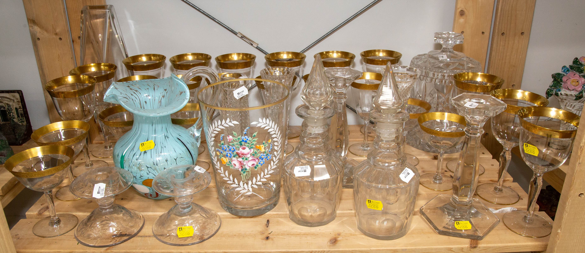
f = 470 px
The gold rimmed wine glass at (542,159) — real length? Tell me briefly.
close to 19.1 cm
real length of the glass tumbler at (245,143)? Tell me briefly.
Maybe 19.9 cm.
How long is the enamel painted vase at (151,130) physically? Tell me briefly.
Maybe 18.8 cm.
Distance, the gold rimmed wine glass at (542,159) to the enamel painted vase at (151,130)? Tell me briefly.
Around 58.7 cm.
